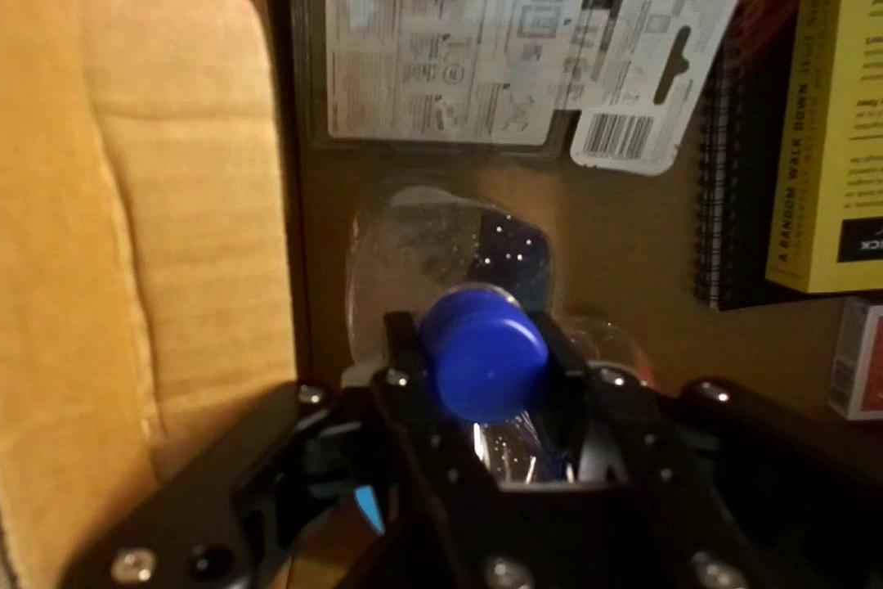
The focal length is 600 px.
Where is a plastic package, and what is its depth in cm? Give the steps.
Pixel: (441, 74)
Edges: (295, 79), (558, 79)
Span in the image = 558 − 295 = 263 px
Physical span ≈ 11.7 cm
Distance = focal length × physical span / span in the image = 600 × 11.7 / 263 = 26.7 cm
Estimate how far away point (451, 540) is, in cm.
7.4
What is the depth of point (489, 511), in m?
0.08
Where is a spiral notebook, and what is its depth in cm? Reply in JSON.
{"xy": [728, 188], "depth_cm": 29.4}
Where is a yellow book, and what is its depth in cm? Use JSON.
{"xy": [833, 148], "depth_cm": 25.9}
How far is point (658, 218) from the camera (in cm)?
30.3
